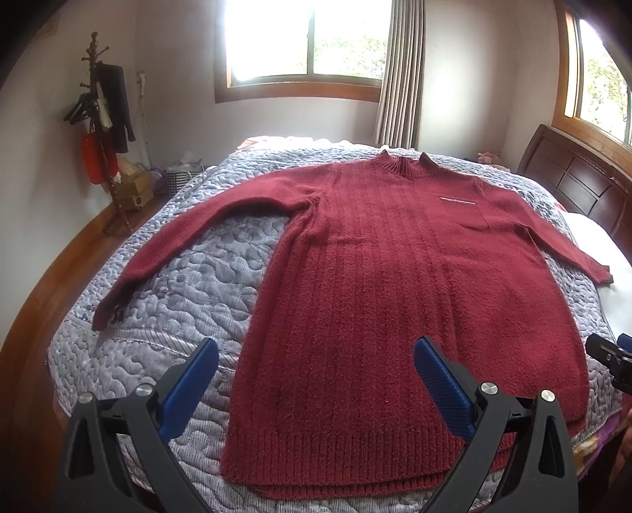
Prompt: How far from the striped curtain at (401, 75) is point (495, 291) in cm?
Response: 181.7 cm

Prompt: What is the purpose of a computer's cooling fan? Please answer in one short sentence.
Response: It moves air to carry heat away from the computer's components.

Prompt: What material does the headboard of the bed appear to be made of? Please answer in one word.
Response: Wood

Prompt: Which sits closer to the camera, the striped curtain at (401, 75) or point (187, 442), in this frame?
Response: point (187, 442)

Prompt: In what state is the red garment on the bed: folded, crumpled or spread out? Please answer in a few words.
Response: Spread out flat

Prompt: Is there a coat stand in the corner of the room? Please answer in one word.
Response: Yes

